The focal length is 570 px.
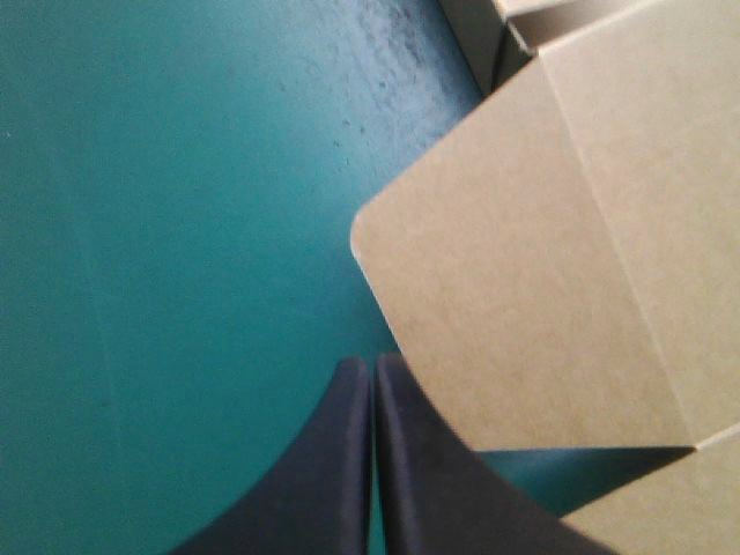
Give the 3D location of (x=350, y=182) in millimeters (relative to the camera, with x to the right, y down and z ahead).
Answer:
(-8, -36, 308)

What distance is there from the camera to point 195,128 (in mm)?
326

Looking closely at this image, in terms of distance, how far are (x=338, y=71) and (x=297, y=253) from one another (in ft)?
0.338

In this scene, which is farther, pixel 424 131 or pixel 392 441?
pixel 424 131

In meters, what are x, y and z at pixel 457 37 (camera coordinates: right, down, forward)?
(0.048, -0.112, 0.304)

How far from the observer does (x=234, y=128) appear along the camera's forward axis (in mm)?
322

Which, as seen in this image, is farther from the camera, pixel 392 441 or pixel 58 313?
pixel 58 313

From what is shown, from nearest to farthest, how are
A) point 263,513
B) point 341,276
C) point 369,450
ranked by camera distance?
point 263,513 → point 369,450 → point 341,276

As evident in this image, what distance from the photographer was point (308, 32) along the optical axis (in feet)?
1.049

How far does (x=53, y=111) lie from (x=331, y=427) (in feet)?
1.084

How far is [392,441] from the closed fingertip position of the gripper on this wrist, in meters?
0.035

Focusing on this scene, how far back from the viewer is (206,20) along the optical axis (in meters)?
0.332

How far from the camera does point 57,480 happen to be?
32.0 cm

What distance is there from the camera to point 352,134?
31.0cm

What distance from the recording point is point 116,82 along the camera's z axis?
337mm

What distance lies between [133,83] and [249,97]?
0.072m

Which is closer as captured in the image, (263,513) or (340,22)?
(263,513)

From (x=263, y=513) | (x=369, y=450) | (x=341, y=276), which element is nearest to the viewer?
(x=263, y=513)

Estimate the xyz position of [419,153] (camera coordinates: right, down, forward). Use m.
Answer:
(0.028, -0.051, 0.302)

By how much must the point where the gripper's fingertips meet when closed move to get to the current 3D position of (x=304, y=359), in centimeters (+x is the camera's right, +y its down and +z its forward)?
(-3.4, 2.7, 18.3)

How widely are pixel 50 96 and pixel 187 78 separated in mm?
87

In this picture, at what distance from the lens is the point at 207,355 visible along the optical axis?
0.313m

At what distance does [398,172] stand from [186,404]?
0.556 feet

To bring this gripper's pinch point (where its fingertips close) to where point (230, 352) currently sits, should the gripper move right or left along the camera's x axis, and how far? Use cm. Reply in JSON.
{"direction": "left", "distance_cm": 7.5}

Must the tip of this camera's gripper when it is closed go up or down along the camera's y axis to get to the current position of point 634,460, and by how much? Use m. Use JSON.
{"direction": "down", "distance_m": 0.069}

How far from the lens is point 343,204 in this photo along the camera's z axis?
307 mm
